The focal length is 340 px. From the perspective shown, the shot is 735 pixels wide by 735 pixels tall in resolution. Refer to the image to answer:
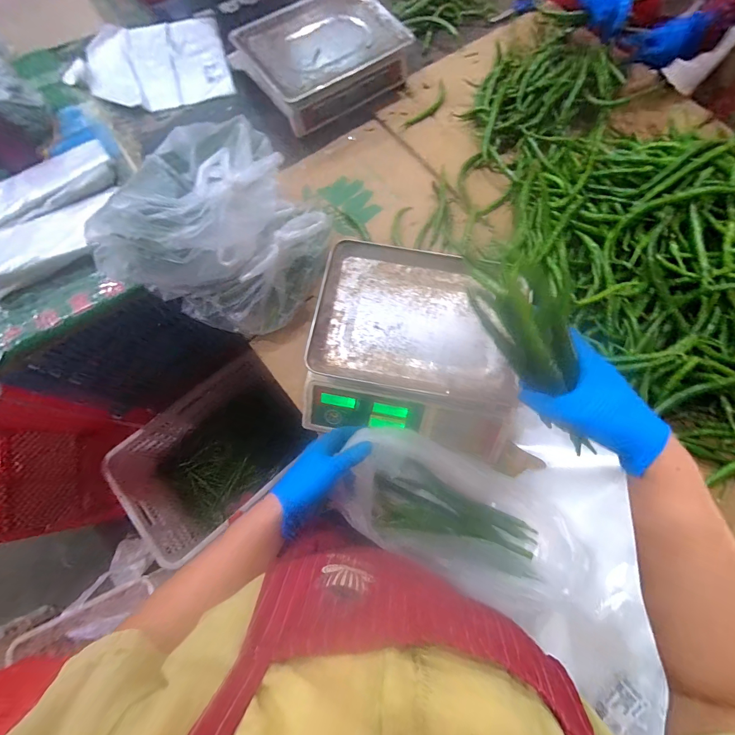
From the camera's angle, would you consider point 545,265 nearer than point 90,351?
Yes

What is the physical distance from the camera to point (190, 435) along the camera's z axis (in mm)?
1300

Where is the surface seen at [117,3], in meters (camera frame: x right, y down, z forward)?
(-0.652, -0.951, 0.897)

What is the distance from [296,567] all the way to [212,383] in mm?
1054

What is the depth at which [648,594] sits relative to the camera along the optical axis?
32.4cm

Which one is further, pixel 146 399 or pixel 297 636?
pixel 146 399

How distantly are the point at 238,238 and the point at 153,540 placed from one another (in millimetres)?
1141

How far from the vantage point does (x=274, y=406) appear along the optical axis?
4.594 ft

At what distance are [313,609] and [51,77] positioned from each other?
125.6cm

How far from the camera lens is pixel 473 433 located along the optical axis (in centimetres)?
54.1

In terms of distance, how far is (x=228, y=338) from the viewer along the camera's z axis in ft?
3.69

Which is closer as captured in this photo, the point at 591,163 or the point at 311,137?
the point at 591,163

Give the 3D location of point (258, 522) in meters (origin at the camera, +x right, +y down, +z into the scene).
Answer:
(-0.118, 0.168, 0.373)

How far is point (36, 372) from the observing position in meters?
0.74

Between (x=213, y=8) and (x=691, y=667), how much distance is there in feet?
4.93

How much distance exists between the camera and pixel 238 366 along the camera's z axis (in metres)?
1.24

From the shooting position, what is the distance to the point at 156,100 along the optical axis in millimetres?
798

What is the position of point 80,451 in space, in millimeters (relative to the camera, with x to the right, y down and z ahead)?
(-1116, 327, 1338)

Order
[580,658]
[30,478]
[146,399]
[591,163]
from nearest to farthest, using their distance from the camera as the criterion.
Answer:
[580,658] → [591,163] → [146,399] → [30,478]

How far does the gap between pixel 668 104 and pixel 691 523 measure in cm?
105.5

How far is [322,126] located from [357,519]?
2.714ft

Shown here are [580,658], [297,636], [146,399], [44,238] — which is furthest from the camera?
[146,399]

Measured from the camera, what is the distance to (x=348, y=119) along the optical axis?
810 mm
